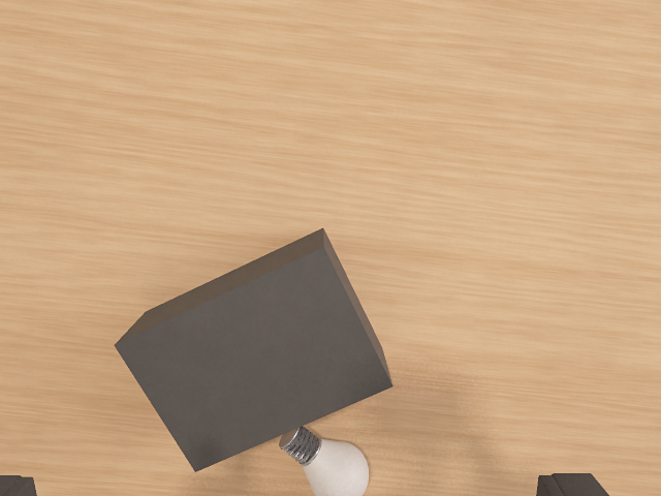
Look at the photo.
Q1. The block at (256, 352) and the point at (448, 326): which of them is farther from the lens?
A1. point at (448, 326)

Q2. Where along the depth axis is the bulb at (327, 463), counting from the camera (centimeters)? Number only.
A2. 21.5

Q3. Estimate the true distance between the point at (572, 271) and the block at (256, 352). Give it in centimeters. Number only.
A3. 14.3

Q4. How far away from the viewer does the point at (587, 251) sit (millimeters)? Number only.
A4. 216

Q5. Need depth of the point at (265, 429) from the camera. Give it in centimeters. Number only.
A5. 19.6

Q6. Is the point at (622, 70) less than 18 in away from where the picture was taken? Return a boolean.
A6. true

